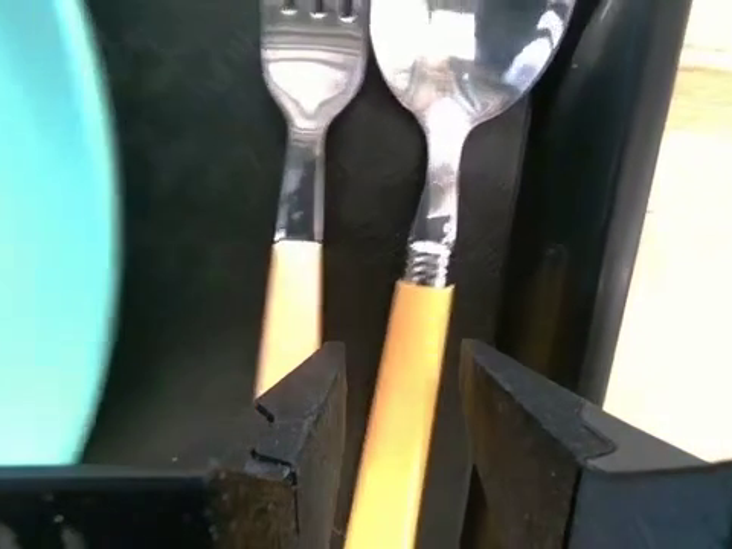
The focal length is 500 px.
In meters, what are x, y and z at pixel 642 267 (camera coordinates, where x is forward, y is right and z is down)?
(0.130, 0.073, -0.002)

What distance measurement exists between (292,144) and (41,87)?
2.05 inches

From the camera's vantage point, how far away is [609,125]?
10.3 centimetres

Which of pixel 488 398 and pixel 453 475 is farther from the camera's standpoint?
pixel 453 475

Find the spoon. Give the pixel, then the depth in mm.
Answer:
[452, 92], 110 mm

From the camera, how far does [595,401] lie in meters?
0.11

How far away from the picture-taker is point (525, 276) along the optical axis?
0.12m

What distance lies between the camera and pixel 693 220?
12.8 centimetres

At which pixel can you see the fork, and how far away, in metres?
[299,183], 0.113 metres

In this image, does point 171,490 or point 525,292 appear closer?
point 171,490

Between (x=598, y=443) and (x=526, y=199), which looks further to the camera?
(x=526, y=199)

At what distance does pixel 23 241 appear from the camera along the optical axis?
0.11m

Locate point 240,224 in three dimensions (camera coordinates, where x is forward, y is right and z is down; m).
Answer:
(0.120, -0.030, -0.012)

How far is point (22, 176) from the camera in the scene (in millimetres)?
106

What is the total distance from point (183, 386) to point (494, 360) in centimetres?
8.1

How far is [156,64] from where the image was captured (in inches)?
4.38

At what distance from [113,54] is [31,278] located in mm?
54

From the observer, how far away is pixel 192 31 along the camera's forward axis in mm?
110

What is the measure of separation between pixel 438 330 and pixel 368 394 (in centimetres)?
2.7
